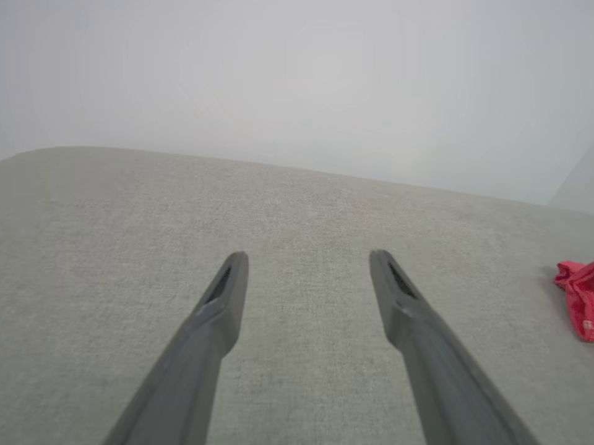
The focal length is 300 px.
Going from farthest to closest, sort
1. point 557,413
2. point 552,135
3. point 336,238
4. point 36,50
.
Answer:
point 552,135 > point 36,50 > point 336,238 > point 557,413

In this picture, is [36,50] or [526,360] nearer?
[526,360]

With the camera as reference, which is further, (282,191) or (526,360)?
(282,191)

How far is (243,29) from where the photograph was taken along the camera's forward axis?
1.445ft

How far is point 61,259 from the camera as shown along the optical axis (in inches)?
9.05

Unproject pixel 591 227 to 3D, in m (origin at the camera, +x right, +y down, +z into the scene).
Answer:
(0.431, 0.009, 0.408)

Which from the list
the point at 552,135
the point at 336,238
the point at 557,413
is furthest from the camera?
the point at 552,135

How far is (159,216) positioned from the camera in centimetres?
28.2

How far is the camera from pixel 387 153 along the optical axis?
592 millimetres

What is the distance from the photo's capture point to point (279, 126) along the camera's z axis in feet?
1.761

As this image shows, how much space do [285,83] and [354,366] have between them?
44.6 cm

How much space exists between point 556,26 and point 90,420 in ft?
2.545

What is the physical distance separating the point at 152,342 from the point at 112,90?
45.1 centimetres

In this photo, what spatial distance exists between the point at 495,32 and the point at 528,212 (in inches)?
12.33

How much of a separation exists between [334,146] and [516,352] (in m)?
0.440

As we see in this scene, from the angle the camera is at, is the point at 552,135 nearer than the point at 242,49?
No

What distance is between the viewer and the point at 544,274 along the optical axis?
29.1 centimetres

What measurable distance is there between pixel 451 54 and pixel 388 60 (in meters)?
0.111

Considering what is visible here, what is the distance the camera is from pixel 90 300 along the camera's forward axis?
0.672 ft

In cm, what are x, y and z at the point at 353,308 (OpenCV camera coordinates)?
(4.2, 6.4, 22.5)

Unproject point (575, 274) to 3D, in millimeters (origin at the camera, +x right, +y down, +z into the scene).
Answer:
(253, 48, 256)

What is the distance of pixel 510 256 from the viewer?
0.307m

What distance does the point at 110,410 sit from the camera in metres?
0.157
